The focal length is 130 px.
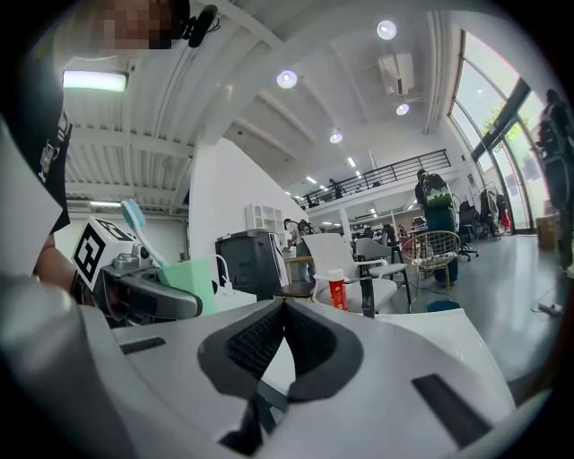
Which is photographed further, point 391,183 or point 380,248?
point 391,183

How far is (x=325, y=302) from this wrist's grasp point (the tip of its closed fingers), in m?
0.93

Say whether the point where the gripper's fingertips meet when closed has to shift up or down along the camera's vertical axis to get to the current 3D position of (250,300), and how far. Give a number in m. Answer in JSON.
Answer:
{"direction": "down", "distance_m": 0.421}

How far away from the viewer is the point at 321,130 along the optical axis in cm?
507.0

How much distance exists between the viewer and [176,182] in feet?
8.03

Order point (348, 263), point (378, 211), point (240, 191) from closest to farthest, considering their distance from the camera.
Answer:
1. point (348, 263)
2. point (240, 191)
3. point (378, 211)

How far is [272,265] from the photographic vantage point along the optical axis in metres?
1.45

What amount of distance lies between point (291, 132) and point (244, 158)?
135.58 inches

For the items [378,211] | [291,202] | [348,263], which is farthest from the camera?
[378,211]

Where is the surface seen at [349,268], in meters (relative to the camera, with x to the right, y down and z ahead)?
(0.545, 0.317, 1.098)

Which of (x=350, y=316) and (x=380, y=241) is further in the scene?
(x=380, y=241)

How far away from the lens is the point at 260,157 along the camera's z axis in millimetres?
5778

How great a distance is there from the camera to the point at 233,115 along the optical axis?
1.23 m

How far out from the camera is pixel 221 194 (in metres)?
2.44

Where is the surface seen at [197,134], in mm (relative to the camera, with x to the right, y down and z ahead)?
(-1309, -1434, 1530)

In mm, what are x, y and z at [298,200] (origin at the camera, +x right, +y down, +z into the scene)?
(627, -1733, 7252)

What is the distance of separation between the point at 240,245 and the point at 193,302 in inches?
50.17

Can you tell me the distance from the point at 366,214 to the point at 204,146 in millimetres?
6822

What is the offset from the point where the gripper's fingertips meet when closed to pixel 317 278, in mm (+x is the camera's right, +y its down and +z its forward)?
(210, 257, 763)

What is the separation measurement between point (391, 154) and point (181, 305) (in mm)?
6856

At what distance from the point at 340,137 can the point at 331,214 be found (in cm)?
328.2

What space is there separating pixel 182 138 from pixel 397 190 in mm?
6533

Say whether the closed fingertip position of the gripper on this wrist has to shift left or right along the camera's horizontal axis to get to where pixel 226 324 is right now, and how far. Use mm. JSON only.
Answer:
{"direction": "left", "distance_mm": 24}

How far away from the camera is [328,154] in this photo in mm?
5689

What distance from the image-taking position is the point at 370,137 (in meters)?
4.71

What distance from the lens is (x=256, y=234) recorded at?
1358 mm

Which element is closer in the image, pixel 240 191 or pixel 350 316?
pixel 350 316
